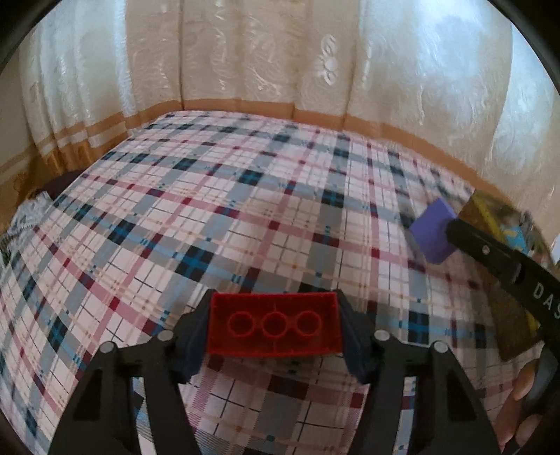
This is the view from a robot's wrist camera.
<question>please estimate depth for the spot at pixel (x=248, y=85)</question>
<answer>294 millimetres</answer>
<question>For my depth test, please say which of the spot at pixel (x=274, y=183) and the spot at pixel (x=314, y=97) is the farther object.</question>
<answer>The spot at pixel (x=314, y=97)</answer>
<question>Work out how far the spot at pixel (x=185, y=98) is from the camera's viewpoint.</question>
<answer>330 millimetres</answer>
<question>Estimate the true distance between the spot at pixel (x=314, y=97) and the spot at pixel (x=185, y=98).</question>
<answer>252 millimetres</answer>
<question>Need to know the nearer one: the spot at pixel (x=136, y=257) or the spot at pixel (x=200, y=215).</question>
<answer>The spot at pixel (x=136, y=257)</answer>
